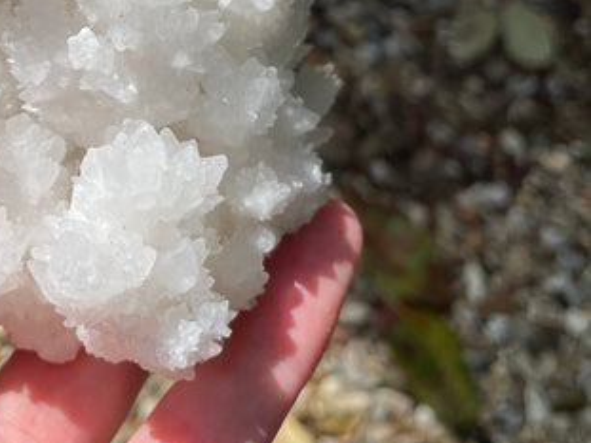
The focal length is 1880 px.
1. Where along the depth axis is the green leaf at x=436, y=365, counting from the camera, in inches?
It's 42.7 in away.
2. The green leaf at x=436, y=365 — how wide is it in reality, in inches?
1.4 in wide.
